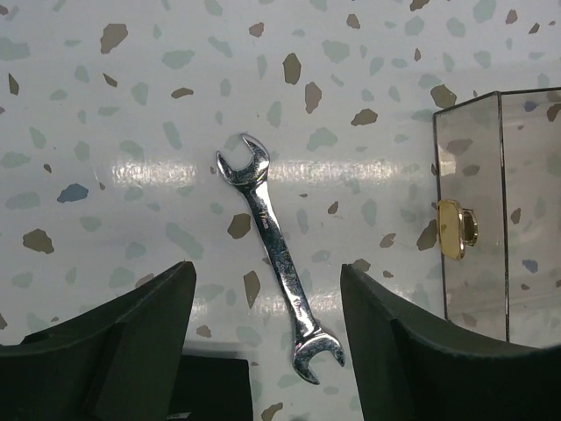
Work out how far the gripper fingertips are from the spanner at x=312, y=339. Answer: 12.7 centimeters
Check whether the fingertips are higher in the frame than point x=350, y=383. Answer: yes
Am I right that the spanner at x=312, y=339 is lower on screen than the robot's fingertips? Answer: yes
